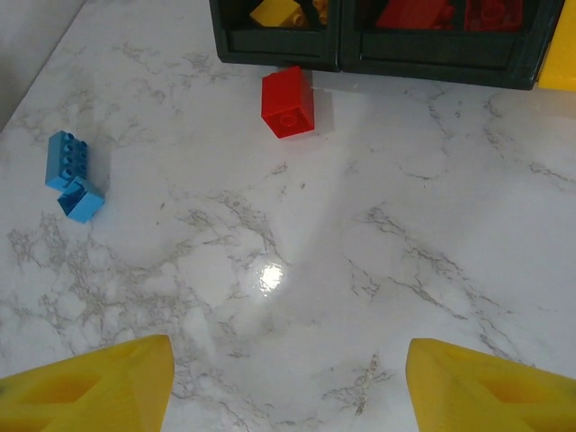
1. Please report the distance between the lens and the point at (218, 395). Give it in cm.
I'd estimate 23.6 cm.
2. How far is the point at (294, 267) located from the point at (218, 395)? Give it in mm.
roughly 99 mm
